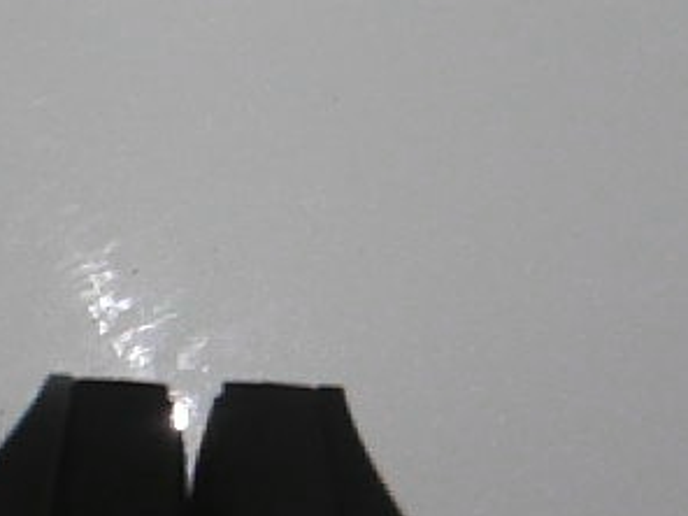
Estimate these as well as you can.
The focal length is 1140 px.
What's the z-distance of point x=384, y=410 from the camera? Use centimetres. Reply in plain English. Along the camera's viewing axis, point x=384, y=410 is 37.7 cm out.
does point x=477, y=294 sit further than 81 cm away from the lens No.
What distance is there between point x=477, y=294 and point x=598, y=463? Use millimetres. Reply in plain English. The 3D distance between point x=477, y=294 and point x=598, y=463 comes to 71 mm.
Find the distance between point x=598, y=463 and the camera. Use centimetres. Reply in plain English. The distance between the lens and point x=598, y=463 is 36.7 cm.
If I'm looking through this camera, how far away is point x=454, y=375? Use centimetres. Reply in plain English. Seen from the camera, point x=454, y=375 lies at a depth of 38.6 cm.
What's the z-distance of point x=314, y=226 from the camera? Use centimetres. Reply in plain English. Along the camera's viewing axis, point x=314, y=226 is 42.4 cm out.
